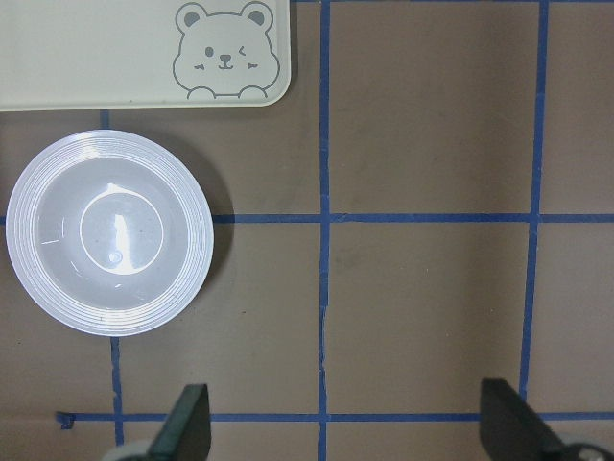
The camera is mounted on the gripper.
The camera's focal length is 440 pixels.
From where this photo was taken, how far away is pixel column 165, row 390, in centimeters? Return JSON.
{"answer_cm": 52.4}

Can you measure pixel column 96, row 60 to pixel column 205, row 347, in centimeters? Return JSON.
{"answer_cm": 34.0}

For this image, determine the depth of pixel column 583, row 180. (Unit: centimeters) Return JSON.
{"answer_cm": 49.6}

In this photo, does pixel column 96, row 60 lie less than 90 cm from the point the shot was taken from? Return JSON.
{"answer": true}

